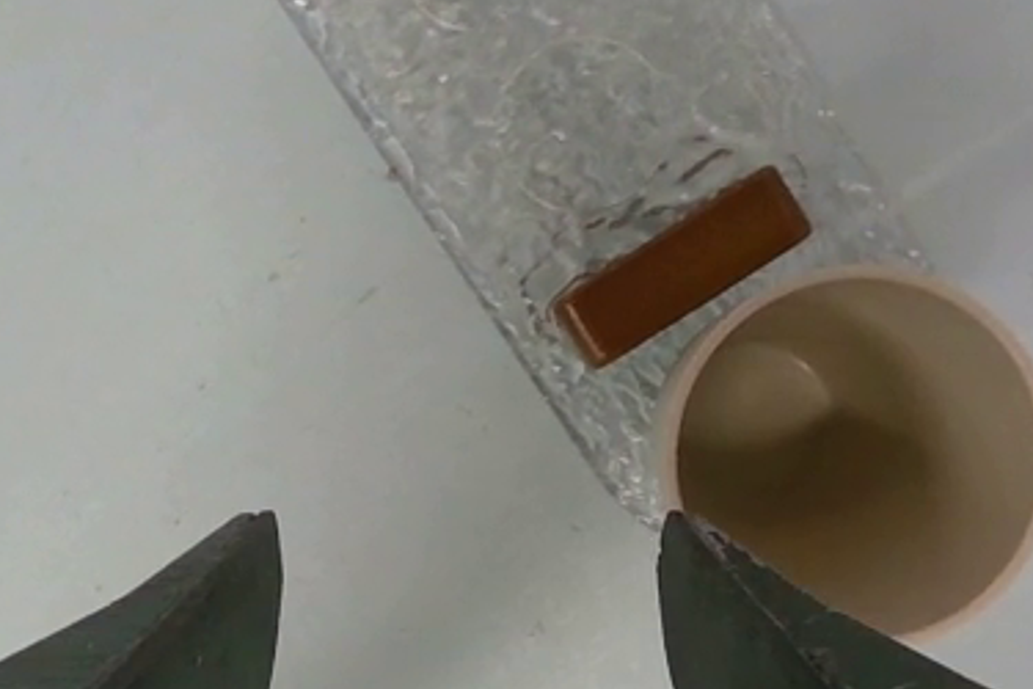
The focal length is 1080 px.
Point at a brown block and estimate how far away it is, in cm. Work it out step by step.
Location: (623, 304)
Edges: (571, 336), (791, 199)
Size in the image = √((791 − 571)² + (336 − 199)²) = 259 px
Real size ≈ 5.8 cm
Depth = focal length × real size / size in the image = 1080 × 5.8 / 259 = 24.2 cm
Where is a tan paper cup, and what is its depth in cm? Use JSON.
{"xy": [858, 428], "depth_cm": 30.0}
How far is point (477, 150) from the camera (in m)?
0.32
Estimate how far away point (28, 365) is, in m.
0.33
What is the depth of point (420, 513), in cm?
33.0
